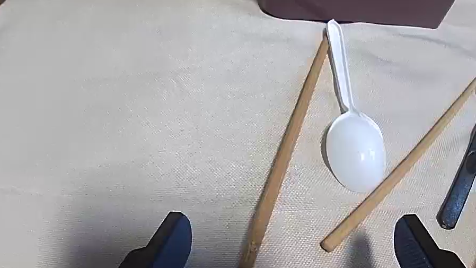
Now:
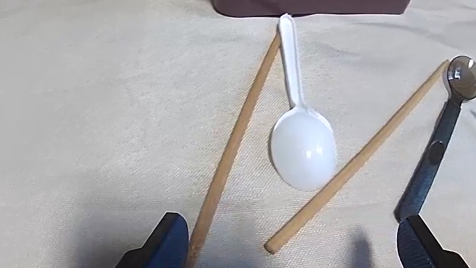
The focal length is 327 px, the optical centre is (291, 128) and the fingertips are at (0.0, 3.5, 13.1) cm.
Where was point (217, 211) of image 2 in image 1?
[274, 208]
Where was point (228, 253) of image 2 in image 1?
[283, 250]
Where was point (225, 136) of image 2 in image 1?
[278, 135]
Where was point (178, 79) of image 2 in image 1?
[229, 75]
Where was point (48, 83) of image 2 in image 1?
[87, 69]
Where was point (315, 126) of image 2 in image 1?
[368, 131]
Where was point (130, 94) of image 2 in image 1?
[178, 87]
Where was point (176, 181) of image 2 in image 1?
[230, 177]
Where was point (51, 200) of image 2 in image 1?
[89, 190]
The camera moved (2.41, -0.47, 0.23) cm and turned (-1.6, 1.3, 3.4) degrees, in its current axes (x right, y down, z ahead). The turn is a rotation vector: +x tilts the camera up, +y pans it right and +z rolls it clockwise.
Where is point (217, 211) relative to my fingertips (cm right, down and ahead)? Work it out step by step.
Match in image 1: (274, 208)
Lens distortion: small
Corrected for the turn = (274, 208) rotated by (1.6, -1.3, -3.4) degrees = (271, 200)
Disparity in x = 271 - 217 = 54 px
Pixels from centre = 271 - 291 = -20 px
Depth = (focal length * move right - pixels from centre * move ahead) / disparity = (327 * 2.41 - (-20) * 0.23) / 54 = (788.07 - (-4.6)) / 54 = 792.67 / 54 = 14.7 cm
Right of the camera ~ -3.5 cm
Down from the camera ~ 3.9 cm
From the fingertips = (right, down, depth) - fingertips = (-3.5, 3.9, 14.7) - (0.0, 3.5, 13.1) = (-3.5, 0.4, 1.6) cm
Between the fingers? no
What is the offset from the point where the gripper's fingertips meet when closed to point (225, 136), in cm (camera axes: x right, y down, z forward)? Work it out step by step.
Match in image 1: (278, 135)
Lens distortion: small
Corrected for the turn = (278, 135) rotated by (1.6, -1.3, -3.4) degrees = (271, 127)
Disparity in x = 271 - 225 = 46 px
Pixels from centre = 271 - 291 = -20 px
Depth = (focal length * move right - pixels from centre * move ahead) / disparity = (327 * 2.41 - (-20) * 0.23) / 46 = (788.07 - (-4.6)) / 46 = 792.67 / 46 = 17.2 cm
Right of the camera = (x - centre x) * depth / focal length = (225 - 291) * 17.2 / 327 = -3.5 cm
Down from the camera = (y - centre y) * depth / focal length = (136 - 128) * 17.2 / 327 = 0.4 cm
From the fingertips = (right, down, depth) - fingertips = (-3.5, 0.4, 17.2) - (0.0, 3.5, 13.1) = (-3.5, -3.1, 4.1) cm
Between the fingers? no
